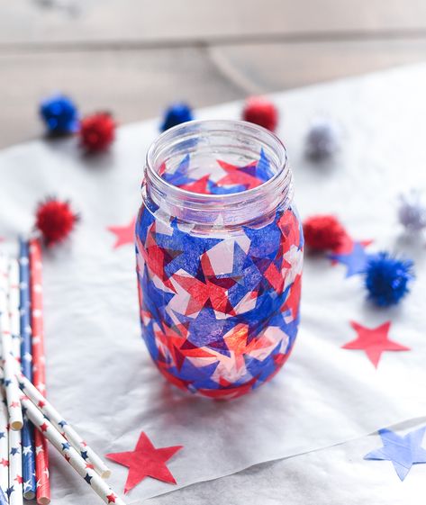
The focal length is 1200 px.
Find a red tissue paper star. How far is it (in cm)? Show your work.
Pixel: (146, 462)
Edge pixels: (108, 458), (182, 446)
Size in pixels = √((182 − 108)² + (458 − 446)²) = 75 px
Physical size ≈ 3.3 cm
Distance = focal length × physical size / size in pixels = 1200 × 3.3 / 75 = 52.8 cm
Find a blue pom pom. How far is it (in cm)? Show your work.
Pixel: (387, 278)
Edge pixels: (383, 306), (391, 256)
Size in pixels = √((391 − 383)² + (306 − 256)²) = 51 px
Physical size ≈ 2.6 cm
Distance = focal length × physical size / size in pixels = 1200 × 2.6 / 51 = 61.2 cm
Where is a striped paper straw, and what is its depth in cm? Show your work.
Pixel: (26, 368)
Edge pixels: (21, 238), (30, 498)
Size in pixels = √((30 − 21)² + (498 − 238)²) = 260 px
Physical size ≈ 12.3 cm
Distance = focal length × physical size / size in pixels = 1200 × 12.3 / 260 = 56.8 cm
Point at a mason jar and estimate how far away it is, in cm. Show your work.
Pixel: (219, 256)
Edge pixels: (216, 121), (222, 396)
Size in pixels = √((222 − 216)² + (396 − 121)²) = 275 px
Physical size ≈ 12.0 cm
Distance = focal length × physical size / size in pixels = 1200 × 12.0 / 275 = 52.4 cm
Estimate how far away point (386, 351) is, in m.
0.58
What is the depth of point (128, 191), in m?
0.69
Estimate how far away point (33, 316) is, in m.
0.59
